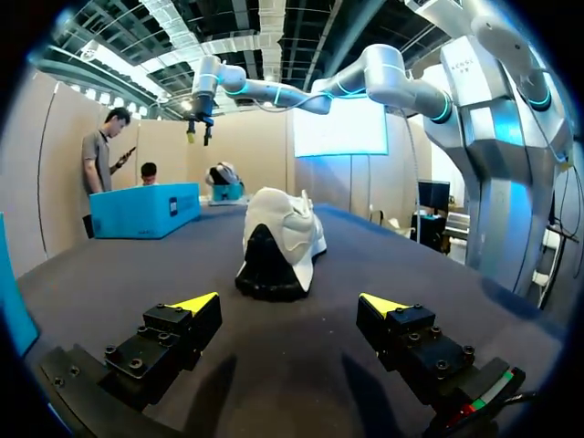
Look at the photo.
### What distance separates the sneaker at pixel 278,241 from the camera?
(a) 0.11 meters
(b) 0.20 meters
b

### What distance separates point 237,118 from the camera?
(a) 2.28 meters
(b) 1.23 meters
a

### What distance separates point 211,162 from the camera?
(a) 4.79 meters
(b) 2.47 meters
b

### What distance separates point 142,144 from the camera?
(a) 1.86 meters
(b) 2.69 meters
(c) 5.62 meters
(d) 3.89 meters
a

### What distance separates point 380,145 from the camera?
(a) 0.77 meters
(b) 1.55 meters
b

